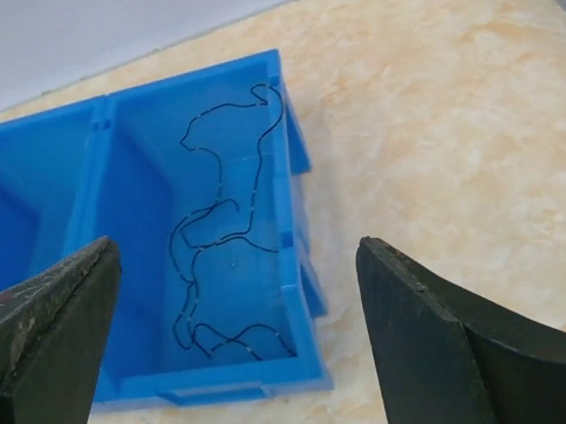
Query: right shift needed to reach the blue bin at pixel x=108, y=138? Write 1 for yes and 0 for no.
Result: 0
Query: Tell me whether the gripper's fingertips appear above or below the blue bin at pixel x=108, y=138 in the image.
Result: In the image, the gripper's fingertips are below the blue bin at pixel x=108, y=138.
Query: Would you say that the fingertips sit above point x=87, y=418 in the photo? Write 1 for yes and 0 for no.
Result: 1.
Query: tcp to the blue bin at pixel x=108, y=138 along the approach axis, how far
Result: Looks like 20.1 centimetres.
